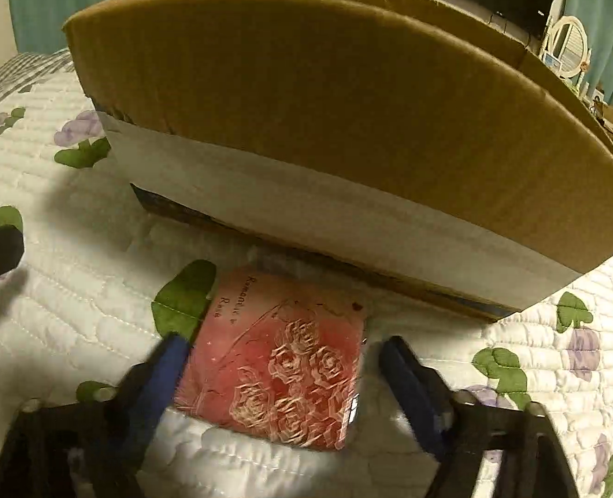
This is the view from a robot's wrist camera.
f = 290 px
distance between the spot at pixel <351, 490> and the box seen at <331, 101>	11.8 cm
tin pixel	<280, 365>
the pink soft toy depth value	no pink soft toy in this image
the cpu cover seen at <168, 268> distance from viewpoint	not in this picture
